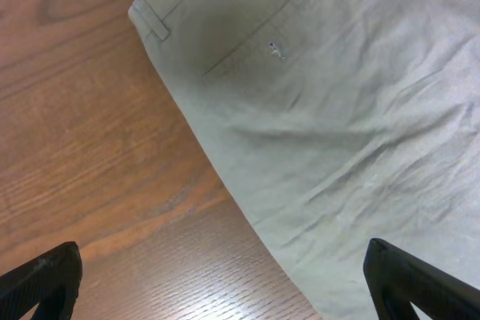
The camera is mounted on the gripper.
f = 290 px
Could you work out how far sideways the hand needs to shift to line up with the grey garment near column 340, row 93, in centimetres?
10.4 cm right or so.
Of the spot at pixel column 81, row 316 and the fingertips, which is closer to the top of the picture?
The fingertips are closer to the top edge than the spot at pixel column 81, row 316.
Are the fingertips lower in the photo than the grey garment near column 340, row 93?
Yes.
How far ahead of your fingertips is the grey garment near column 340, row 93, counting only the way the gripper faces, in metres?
Looks like 0.181 m.
